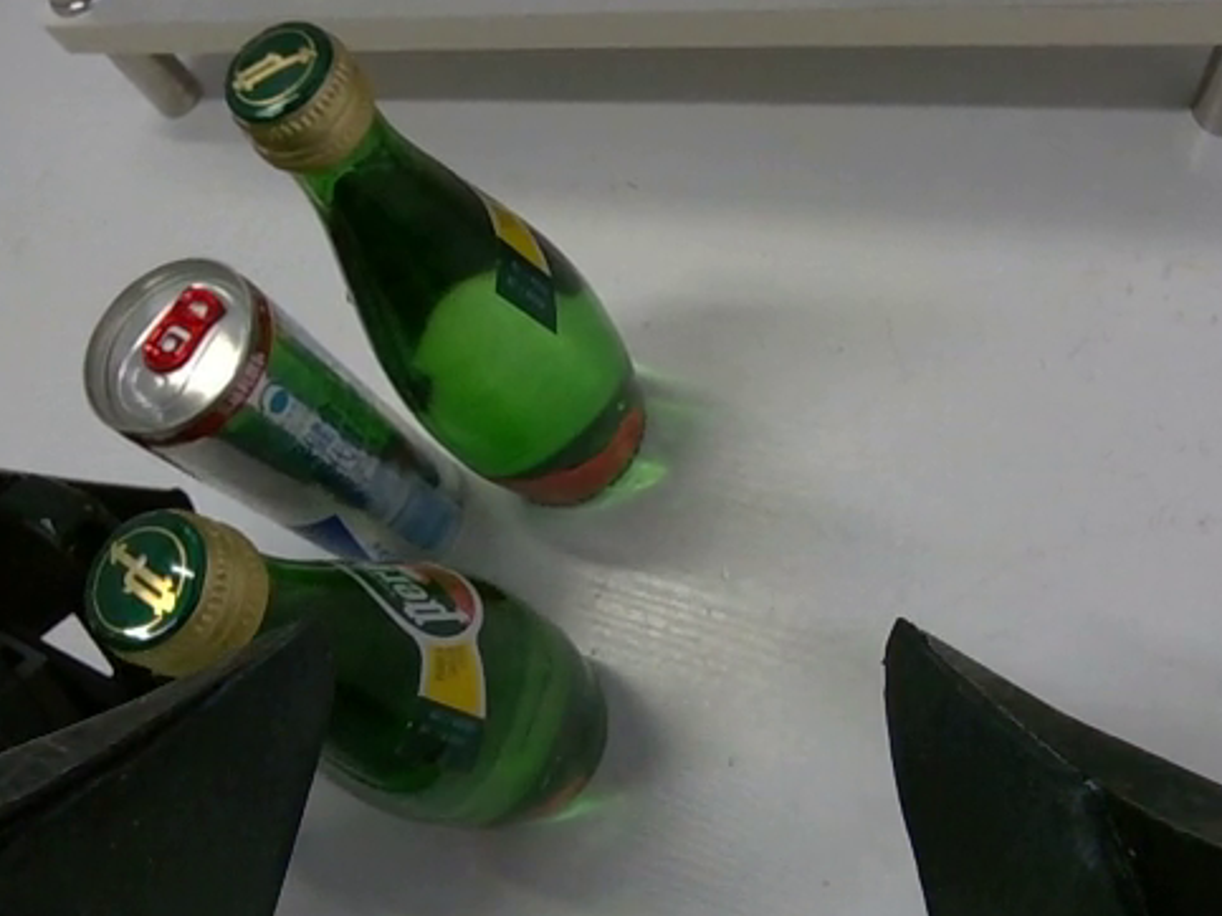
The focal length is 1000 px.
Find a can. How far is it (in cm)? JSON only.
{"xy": [203, 370], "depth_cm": 24.9}
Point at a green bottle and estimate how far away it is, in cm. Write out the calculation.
Pixel: (502, 350)
Edge pixels: (359, 315), (503, 208)
Size in the image = sqrt((503 - 359)^2 + (315 - 208)^2) = 179 px
True size ≈ 4.5 cm
Distance = focal length * true size / size in the image = 1000 * 4.5 / 179 = 25.1 cm
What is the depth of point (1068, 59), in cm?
36.2
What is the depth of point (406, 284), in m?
0.241
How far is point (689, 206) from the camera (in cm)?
38.5
